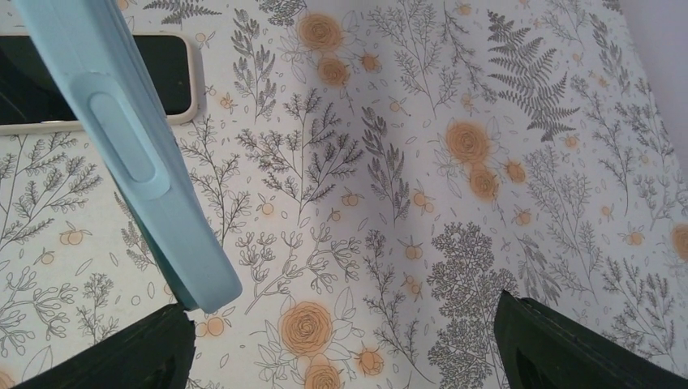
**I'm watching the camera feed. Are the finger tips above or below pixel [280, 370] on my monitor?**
The finger tips appear above pixel [280, 370] in the picture.

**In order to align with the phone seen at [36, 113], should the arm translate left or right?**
That's left.

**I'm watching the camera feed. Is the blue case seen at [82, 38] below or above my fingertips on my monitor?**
In the 2D image, the blue case seen at [82, 38] is above the fingertips.

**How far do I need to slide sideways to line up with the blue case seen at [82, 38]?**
Maybe 5 cm left.

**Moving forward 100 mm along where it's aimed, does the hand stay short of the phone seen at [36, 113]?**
Yes.

